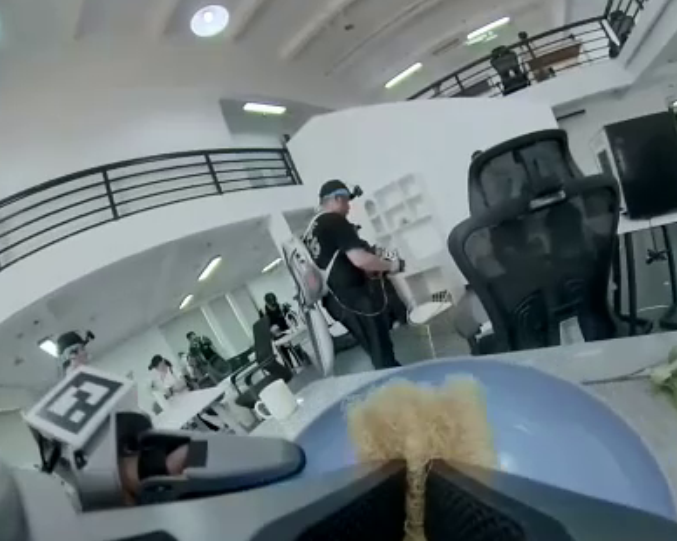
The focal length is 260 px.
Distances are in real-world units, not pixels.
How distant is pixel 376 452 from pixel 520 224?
0.656 metres

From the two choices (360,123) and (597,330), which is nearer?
(597,330)

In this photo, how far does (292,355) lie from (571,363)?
161.31 inches

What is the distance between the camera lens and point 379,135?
3656 mm

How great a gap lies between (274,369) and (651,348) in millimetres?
2472

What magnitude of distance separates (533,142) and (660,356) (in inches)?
21.10

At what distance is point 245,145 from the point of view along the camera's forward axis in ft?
15.507

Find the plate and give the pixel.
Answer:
(559, 416)

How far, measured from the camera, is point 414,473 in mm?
82

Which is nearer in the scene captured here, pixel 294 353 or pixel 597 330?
pixel 597 330

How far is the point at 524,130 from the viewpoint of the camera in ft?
8.350

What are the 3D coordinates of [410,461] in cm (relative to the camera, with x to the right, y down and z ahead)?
(2.6, 7.7, 8.5)

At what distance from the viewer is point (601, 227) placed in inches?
18.99

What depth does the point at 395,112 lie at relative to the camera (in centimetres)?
345.8

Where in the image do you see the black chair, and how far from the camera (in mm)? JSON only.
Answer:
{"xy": [540, 232], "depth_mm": 537}

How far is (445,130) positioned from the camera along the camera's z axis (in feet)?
10.175

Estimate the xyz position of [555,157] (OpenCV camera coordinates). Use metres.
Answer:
(0.496, -0.309, 0.489)

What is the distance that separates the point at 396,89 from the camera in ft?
18.150

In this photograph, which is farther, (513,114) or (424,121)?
(424,121)
